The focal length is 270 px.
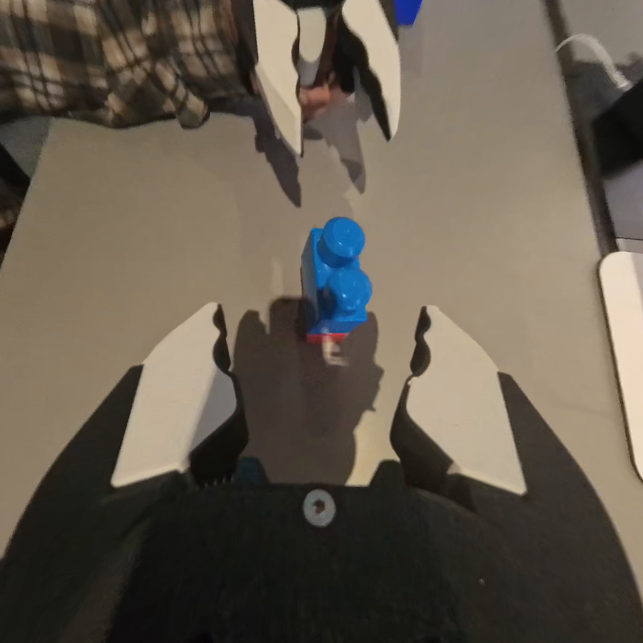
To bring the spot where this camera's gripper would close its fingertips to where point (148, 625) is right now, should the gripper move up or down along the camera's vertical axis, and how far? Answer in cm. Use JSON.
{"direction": "down", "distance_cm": 5.1}

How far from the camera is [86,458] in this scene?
2.36 inches

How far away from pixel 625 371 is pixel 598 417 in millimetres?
51

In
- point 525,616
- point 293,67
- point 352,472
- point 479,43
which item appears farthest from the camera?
point 479,43

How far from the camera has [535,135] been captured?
1.030ft

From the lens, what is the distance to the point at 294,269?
259mm

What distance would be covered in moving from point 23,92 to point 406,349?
0.44 m

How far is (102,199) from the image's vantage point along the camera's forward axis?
266mm

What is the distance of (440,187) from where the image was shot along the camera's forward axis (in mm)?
290

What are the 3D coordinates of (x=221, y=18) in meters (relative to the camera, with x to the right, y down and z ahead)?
(-0.081, -0.246, 0.220)

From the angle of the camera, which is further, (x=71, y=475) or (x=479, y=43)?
(x=479, y=43)

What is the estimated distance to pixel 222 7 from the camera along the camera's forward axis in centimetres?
21.5

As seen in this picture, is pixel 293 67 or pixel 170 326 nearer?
pixel 293 67

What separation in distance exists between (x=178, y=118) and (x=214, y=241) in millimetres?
148

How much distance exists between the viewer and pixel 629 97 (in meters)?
0.31

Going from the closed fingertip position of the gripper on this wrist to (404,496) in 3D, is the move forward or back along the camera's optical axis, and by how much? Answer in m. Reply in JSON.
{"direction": "back", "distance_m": 0.093}

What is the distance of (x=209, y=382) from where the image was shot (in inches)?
3.15

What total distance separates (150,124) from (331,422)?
1.178 ft

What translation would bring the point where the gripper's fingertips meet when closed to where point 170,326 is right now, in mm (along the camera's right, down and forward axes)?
(-134, 14, 96)

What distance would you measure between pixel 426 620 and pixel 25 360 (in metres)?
0.32

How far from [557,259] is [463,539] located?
1.089 ft

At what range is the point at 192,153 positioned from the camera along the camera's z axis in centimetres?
28.4

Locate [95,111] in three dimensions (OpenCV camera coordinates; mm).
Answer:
(-233, -216, 277)

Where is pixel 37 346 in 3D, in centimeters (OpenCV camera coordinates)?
(-24.2, 2.1, 23.0)

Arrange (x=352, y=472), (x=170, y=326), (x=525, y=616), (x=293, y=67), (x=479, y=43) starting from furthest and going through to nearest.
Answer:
(x=479, y=43)
(x=170, y=326)
(x=352, y=472)
(x=293, y=67)
(x=525, y=616)

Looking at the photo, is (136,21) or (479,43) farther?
(479,43)

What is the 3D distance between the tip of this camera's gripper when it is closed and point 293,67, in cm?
15.4
